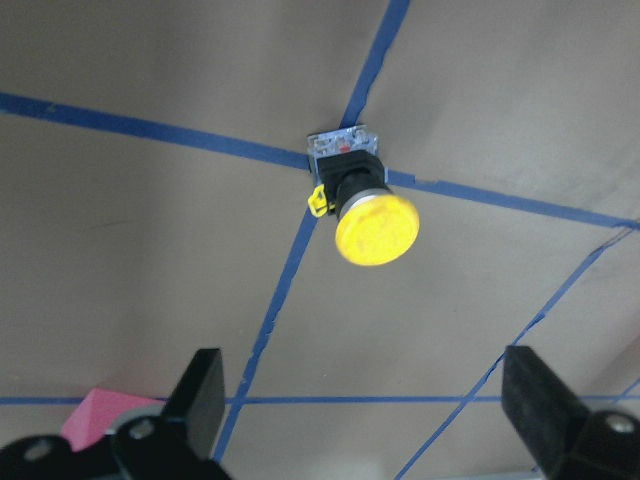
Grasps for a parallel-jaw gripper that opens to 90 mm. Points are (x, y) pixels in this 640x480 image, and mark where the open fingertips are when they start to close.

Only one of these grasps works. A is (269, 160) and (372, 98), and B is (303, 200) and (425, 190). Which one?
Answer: B

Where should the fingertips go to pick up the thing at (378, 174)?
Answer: [[307, 224], [409, 165]]

